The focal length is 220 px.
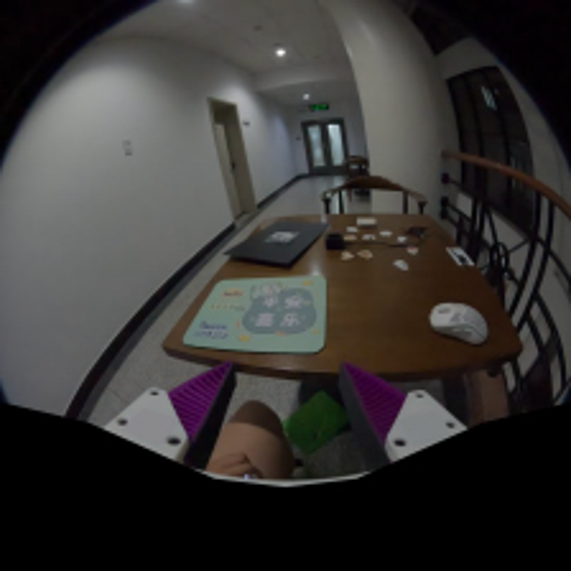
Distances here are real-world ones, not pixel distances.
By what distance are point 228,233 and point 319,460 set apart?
9.771 feet

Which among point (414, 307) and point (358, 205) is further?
point (358, 205)

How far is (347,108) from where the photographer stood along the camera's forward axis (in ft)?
15.625

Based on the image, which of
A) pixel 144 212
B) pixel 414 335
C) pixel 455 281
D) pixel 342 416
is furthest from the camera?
pixel 144 212

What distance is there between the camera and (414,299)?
0.381m

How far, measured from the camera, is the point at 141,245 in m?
1.661

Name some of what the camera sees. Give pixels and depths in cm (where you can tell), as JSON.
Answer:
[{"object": "railing", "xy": [508, 174]}, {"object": "white mouse", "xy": [460, 319], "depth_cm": 27.1}, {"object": "brown wooden table", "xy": [370, 302], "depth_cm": 39.9}, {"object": "door", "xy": [327, 146], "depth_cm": 569.2}, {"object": "dark closed laptop", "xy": [276, 245], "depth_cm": 64.6}]

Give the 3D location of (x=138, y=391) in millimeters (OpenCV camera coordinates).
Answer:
(-980, 710, 1109)

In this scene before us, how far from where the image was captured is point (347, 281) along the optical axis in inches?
18.37

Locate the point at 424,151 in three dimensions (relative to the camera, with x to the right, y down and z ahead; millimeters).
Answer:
(995, -956, 1142)

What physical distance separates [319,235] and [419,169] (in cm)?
124.1

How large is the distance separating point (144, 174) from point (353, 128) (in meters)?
6.062

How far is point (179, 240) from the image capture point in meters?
2.157

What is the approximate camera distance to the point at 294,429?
33.69 inches

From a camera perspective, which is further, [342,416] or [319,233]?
[342,416]

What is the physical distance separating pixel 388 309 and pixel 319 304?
12.9 cm

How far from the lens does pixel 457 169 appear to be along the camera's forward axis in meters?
1.185

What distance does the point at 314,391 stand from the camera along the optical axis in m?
1.050
